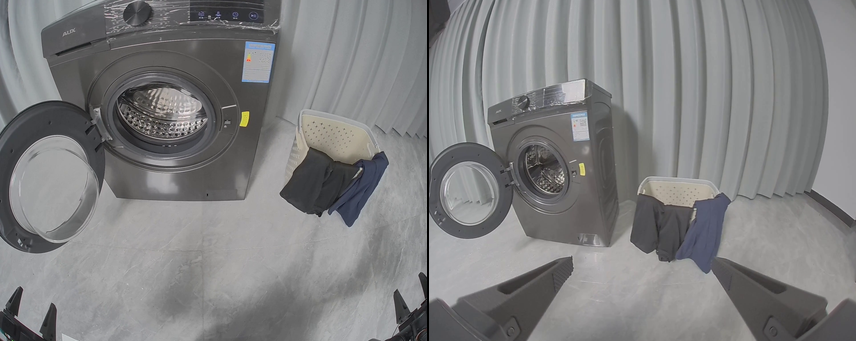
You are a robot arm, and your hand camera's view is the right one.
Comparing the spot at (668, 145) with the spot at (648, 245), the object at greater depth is the spot at (668, 145).
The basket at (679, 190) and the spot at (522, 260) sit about 101.9 centimetres from each other.
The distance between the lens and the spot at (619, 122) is 102.8 centimetres.
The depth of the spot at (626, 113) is 102.5 centimetres.
